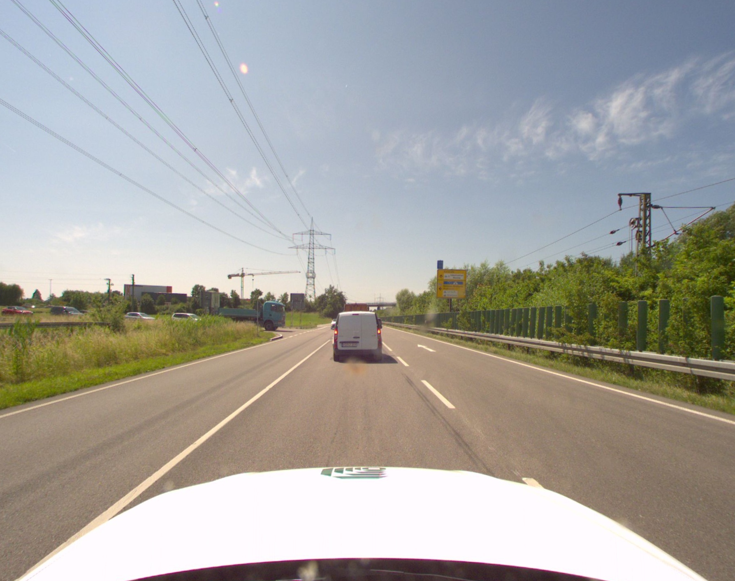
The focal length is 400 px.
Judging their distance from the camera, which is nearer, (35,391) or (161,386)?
(35,391)

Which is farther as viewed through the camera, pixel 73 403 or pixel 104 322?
pixel 104 322

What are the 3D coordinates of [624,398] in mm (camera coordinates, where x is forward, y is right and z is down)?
(7504, 4711, 1986)

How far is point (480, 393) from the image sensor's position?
7.97 m

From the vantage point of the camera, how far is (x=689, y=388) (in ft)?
27.0

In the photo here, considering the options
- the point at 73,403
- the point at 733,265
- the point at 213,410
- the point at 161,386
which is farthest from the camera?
the point at 733,265

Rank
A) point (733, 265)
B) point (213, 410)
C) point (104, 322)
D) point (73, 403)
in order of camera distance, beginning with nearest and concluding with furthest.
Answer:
point (213, 410)
point (73, 403)
point (733, 265)
point (104, 322)

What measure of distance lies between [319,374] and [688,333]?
8.19 m

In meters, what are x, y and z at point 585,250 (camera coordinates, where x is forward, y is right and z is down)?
(17.99, 9.40, -1.67)

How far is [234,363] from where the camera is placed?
13492mm

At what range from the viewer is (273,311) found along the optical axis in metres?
45.3

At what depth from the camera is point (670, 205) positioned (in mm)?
23615

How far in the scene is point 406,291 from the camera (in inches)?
3155

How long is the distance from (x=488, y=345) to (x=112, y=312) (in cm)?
2944

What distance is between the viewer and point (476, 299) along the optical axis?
31685mm

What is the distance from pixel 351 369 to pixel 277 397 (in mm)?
4367

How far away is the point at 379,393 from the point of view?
7978mm

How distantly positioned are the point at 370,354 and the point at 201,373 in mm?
5525

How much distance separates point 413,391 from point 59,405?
667 cm

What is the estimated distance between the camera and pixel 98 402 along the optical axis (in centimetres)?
715

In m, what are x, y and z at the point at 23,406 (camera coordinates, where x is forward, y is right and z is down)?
(6.75, -6.19, 2.05)

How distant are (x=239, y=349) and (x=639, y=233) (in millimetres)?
23207
